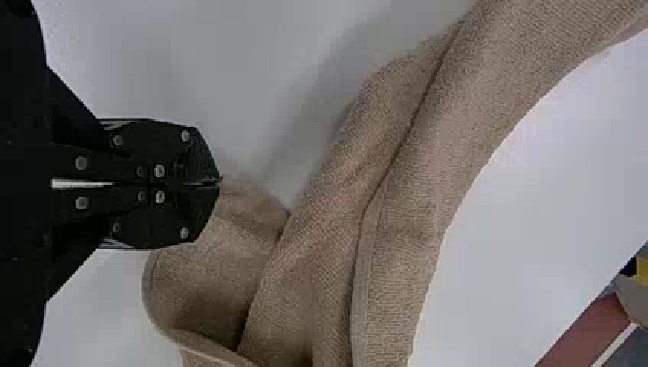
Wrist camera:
Judging from the image, how far is pixel column 468, row 341 from pixel column 552, row 269 (centimetres)?
12.3
what is distance of pixel column 552, row 269 to the camera
Give it in centimetres.
36.1
Tell me: pixel column 442, row 298 or pixel column 564, row 282, which is nearer the camera?
pixel column 442, row 298
What depth does the camera see pixel column 468, row 341 at (centimetres)?
34.4
